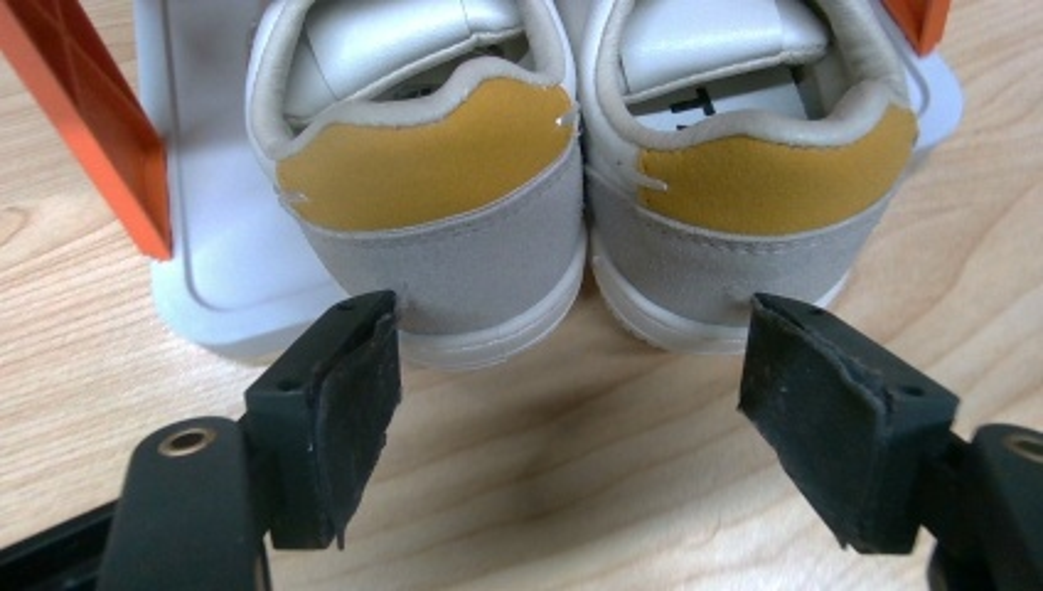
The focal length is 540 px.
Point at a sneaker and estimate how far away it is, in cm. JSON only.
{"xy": [414, 116], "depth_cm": 7.5}
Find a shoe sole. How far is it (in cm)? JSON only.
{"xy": [475, 350], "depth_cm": 11.1}
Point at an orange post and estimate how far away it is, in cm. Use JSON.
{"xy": [52, 45], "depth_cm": 12.1}
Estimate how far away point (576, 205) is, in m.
0.098
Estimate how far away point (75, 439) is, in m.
0.141
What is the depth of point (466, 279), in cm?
9.4
